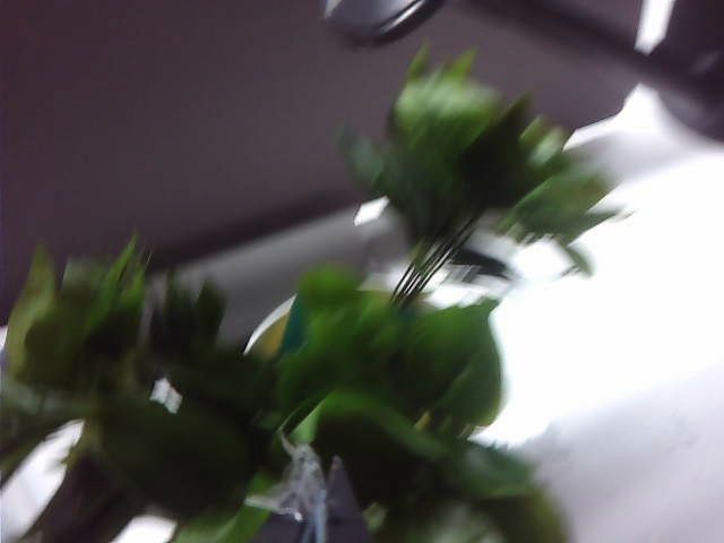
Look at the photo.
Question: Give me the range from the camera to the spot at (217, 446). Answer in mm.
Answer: I'd say 195 mm.

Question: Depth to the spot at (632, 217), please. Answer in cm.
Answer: The camera is 59.3 cm from the spot at (632, 217).

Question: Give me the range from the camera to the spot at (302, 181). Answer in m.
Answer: Its depth is about 0.562 m.

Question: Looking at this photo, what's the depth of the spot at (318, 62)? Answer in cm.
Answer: I'd say 49.1 cm.

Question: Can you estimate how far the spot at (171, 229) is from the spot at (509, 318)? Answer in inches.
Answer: Roughly 14.1 in.

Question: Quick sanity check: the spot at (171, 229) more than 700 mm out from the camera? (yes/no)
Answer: No

